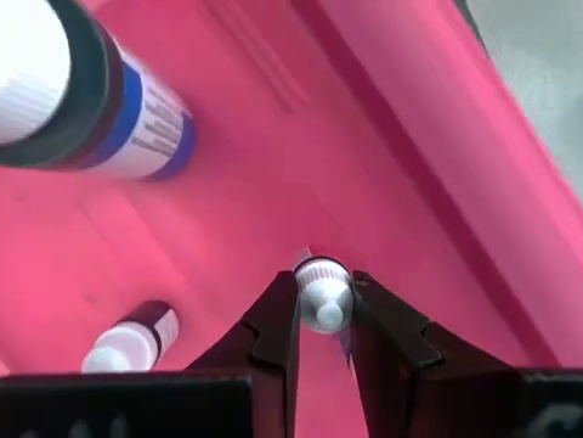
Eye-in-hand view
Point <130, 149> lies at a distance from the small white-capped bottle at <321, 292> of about 5.7 cm.
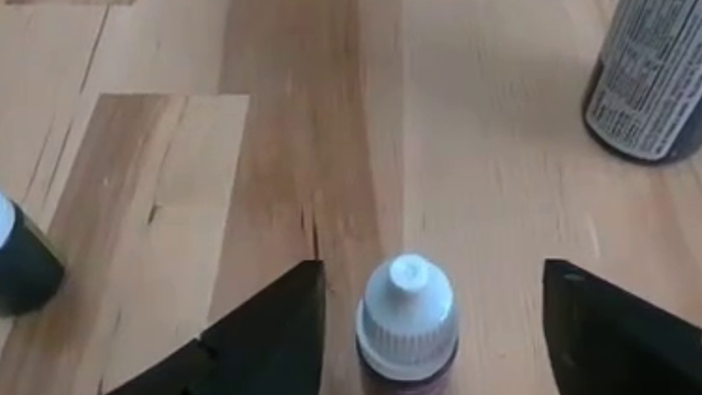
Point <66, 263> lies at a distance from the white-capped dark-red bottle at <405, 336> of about 9.6 cm.
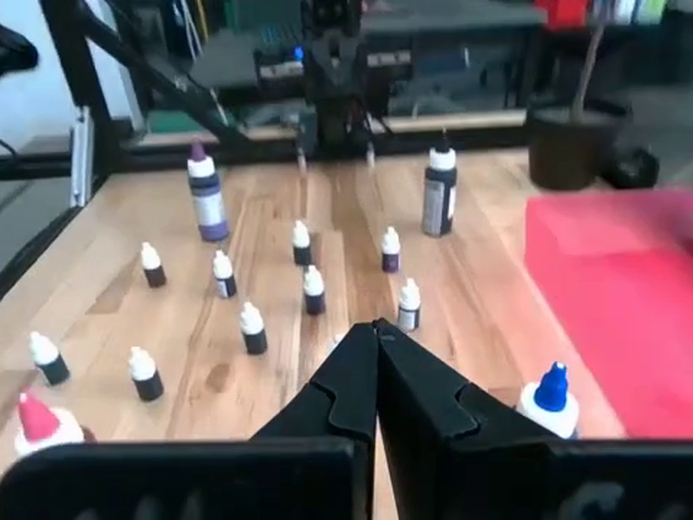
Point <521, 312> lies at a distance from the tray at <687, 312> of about 14.3 cm.
